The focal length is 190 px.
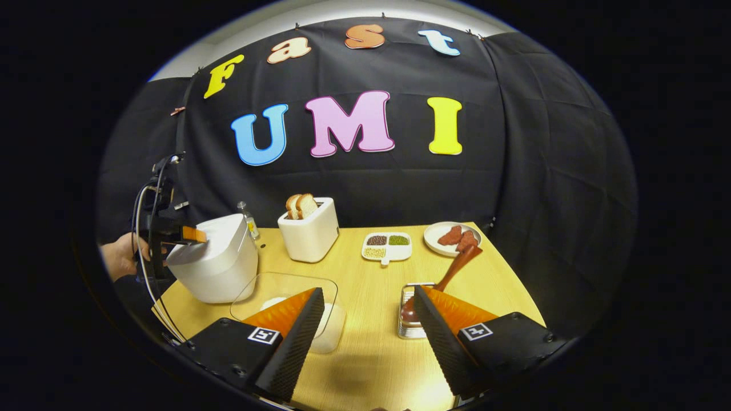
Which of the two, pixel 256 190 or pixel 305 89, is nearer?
pixel 305 89

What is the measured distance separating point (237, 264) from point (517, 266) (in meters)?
1.154

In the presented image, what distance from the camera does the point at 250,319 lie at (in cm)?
7.5

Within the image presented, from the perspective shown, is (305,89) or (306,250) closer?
(306,250)

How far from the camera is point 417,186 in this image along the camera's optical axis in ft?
2.615

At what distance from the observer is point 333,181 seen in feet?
2.573

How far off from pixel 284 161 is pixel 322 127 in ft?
0.794

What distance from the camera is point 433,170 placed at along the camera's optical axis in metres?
0.768

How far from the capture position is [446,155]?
742mm

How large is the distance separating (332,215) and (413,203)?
38.6cm

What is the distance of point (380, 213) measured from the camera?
844 mm

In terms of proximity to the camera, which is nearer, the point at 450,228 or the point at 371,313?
the point at 371,313

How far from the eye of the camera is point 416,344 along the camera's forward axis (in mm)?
247

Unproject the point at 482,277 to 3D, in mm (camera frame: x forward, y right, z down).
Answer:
(391, 313, 203)

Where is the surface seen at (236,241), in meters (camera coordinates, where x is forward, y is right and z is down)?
(0.377, -0.330, 0.091)

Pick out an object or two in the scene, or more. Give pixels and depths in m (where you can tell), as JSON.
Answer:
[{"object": "rice cooker", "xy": [214, 265], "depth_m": 0.281}, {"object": "wooden table", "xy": [365, 354]}, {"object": "wooden spoon", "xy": [454, 268], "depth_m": 0.249}, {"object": "white toaster", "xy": [311, 231], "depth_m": 0.515}, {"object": "metal chopstick holder", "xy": [412, 333], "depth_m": 0.251}, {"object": "small bottle", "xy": [247, 217]}]

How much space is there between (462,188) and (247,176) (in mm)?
1057

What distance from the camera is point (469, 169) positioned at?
76.5 cm
